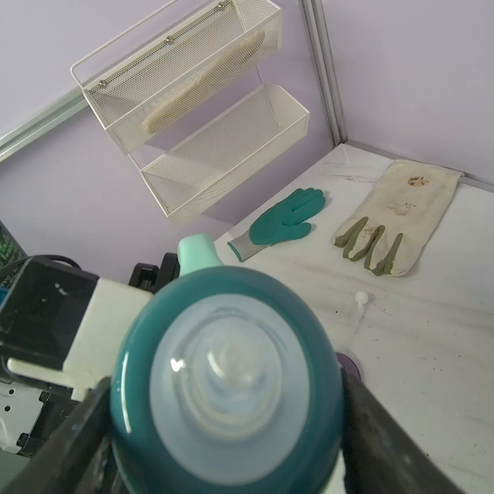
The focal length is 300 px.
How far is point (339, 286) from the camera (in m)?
0.502
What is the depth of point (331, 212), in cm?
62.3
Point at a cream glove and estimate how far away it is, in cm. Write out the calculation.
Pixel: (387, 231)
Edges: (369, 195), (432, 232)
Size in pixels = √((432 − 369)² + (232 − 195)²) = 73 px
Physical size ≈ 13.1 cm
Distance from the camera = focal length × physical size / size in pixels = 300 × 13.1 / 73 = 53.8 cm
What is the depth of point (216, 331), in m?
0.077
